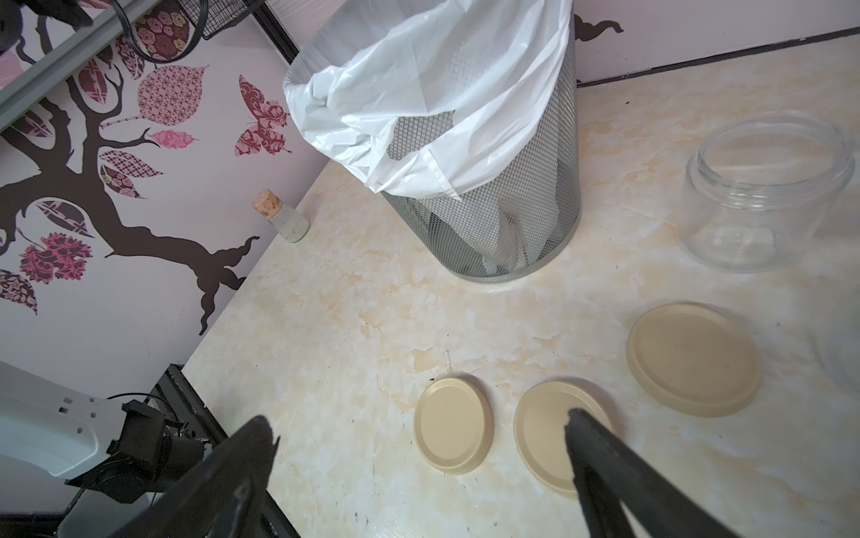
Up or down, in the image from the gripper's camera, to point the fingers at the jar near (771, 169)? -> It's up.
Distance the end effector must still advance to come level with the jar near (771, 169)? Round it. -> Around 0.18 meters forward.
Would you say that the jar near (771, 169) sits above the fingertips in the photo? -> Yes.
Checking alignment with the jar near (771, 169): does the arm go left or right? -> It's right for the jar near (771, 169).
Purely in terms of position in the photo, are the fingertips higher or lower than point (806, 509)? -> In the photo, the fingertips appear higher than point (806, 509).
